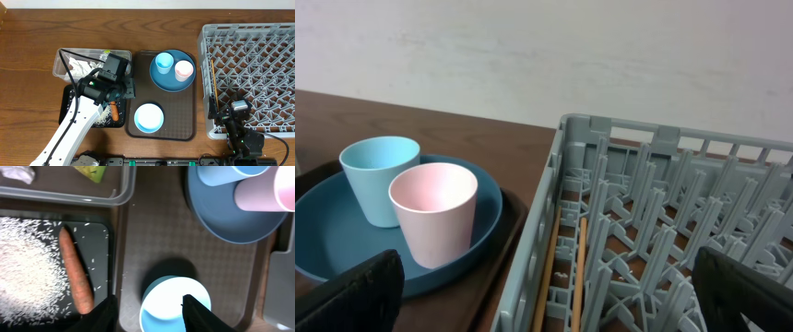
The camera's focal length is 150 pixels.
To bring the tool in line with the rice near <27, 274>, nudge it left.
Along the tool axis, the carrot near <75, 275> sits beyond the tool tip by 10.8 cm.
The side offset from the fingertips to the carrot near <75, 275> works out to 10.6 cm to the left.
